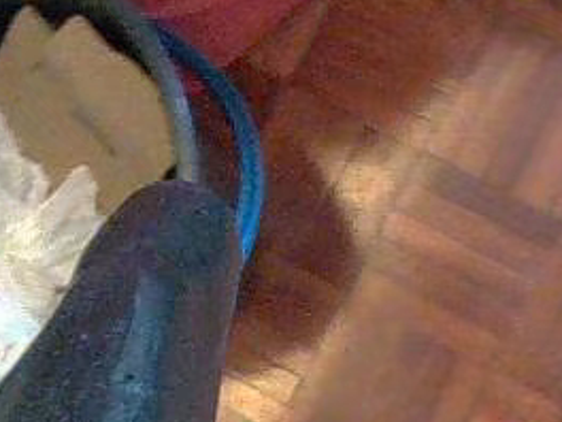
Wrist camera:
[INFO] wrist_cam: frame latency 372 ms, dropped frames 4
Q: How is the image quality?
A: Blurry and grainy, with uneven light and shadow.
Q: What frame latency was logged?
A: 372 ms
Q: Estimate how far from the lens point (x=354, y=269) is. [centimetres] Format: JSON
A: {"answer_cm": 67.4}
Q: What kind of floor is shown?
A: It is a brown wooden parquet floor.
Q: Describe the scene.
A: A dark, rounded gripper finger reaches in from the lower left, over a container with a dark rim that holds crumpled white material and a piece of brown, cardboard-like material. A curved blue edge runs beside the rim, and something red is at the top. Wooden flooring with patches of light and shadow fills the right side.
